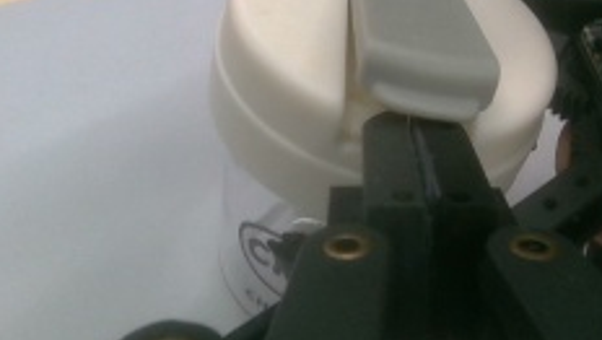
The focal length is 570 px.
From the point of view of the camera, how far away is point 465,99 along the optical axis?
93 millimetres

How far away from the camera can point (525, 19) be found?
0.130 m

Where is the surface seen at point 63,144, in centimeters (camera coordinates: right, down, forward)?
(-9.9, -1.1, 24.6)

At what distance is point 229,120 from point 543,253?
6.2 cm

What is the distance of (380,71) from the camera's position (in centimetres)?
9.1

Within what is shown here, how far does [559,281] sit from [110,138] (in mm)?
218

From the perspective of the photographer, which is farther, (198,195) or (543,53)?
(198,195)

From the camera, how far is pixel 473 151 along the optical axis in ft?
0.288

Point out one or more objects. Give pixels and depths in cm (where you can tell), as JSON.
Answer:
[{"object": "cream lid", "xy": [310, 55], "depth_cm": 9.7}, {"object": "clear jar", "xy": [255, 250]}]

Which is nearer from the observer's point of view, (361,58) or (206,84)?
(361,58)

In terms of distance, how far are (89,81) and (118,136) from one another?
0.039 m

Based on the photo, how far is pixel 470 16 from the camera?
0.355ft

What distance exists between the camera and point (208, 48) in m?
0.298

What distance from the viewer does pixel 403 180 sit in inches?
3.23

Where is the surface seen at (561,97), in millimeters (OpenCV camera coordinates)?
(74, -21, 153)

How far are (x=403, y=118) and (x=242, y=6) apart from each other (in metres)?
0.036

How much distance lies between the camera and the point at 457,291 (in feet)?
0.262

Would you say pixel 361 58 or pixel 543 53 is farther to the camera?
pixel 543 53
